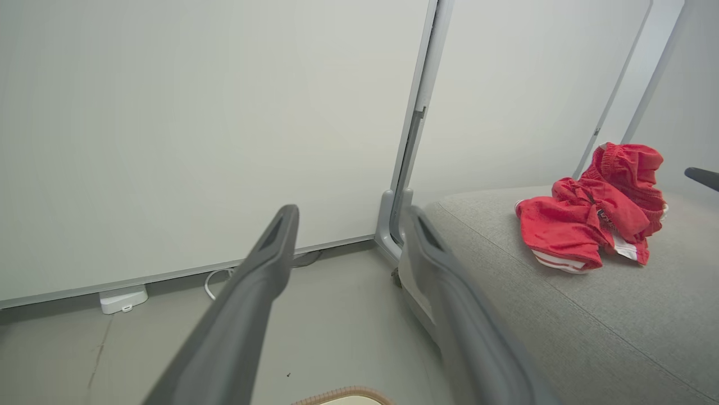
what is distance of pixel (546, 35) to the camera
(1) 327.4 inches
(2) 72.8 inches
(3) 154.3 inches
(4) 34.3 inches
4

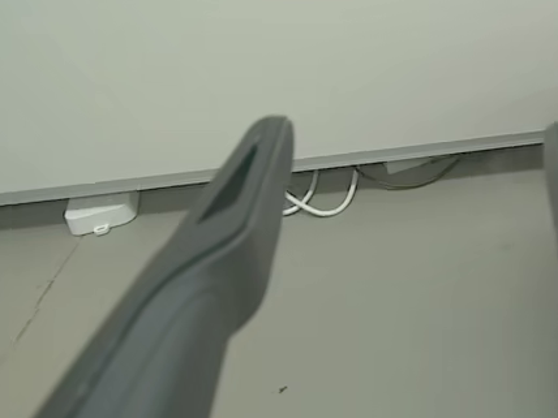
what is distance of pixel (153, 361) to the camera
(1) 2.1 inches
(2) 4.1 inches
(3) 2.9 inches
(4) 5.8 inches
3

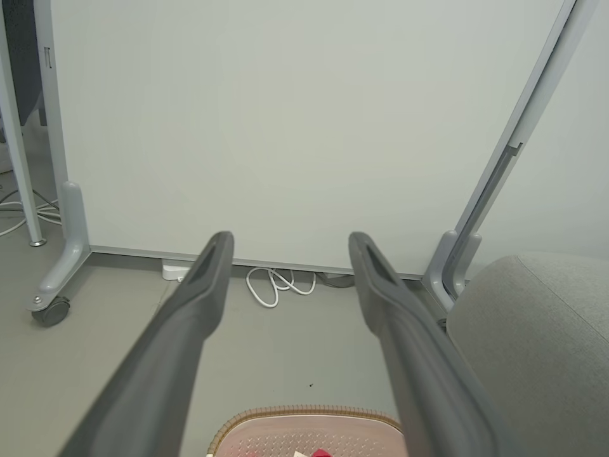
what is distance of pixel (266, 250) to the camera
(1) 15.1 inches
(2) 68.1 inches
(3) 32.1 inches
3

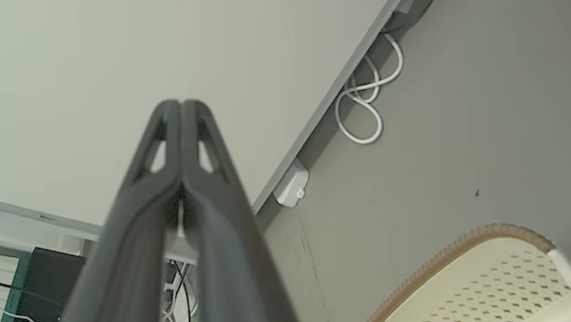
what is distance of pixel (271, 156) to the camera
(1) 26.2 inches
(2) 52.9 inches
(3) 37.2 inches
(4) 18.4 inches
3

